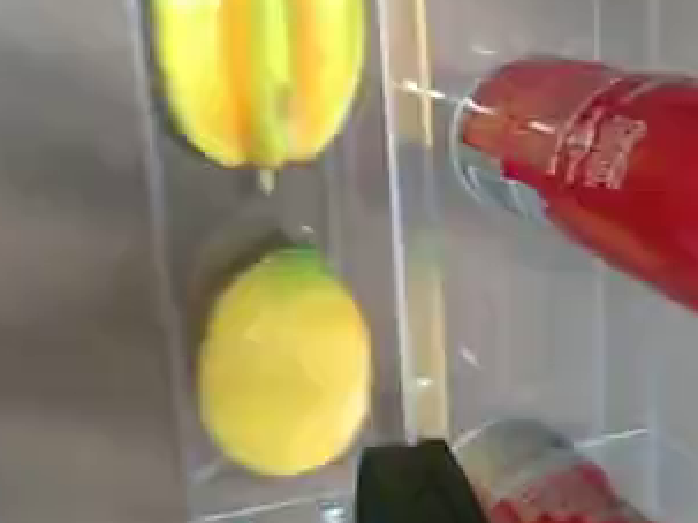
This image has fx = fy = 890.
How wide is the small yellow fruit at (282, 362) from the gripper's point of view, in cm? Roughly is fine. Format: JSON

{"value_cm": 6}

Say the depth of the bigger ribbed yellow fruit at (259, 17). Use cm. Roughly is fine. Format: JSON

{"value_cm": 28}

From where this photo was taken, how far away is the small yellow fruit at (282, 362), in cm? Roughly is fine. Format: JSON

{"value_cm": 31}

